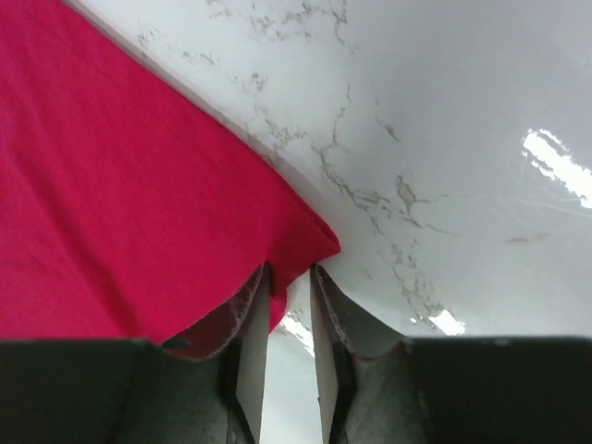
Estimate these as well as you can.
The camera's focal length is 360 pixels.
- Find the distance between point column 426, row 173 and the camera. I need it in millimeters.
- approximately 123 millimeters
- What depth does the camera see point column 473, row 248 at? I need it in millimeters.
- approximately 124 millimeters
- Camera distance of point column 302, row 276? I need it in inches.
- approximately 6.1 inches
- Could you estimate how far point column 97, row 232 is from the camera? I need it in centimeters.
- approximately 20.1 centimeters
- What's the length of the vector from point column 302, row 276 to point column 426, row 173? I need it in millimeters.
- approximately 67 millimeters
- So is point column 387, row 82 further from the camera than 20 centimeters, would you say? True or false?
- false
